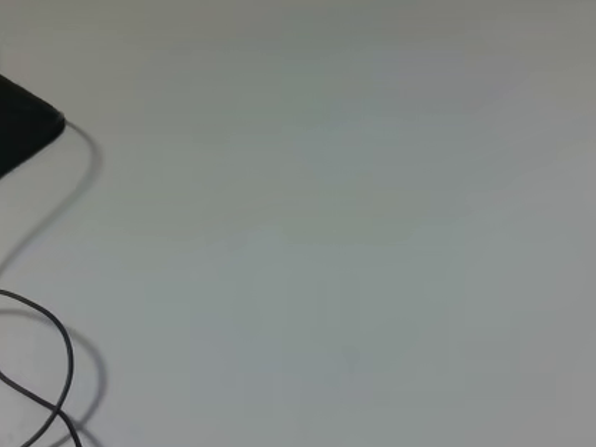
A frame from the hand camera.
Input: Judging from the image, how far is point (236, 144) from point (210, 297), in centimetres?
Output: ~11.8 cm
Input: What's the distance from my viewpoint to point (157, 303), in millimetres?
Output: ~456 mm
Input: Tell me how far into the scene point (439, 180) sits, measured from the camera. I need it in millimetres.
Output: ~512 mm
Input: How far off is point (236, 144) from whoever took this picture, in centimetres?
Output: ~53.7 cm
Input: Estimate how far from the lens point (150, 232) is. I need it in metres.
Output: ~0.490 m
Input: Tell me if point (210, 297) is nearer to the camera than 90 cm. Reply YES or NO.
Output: YES
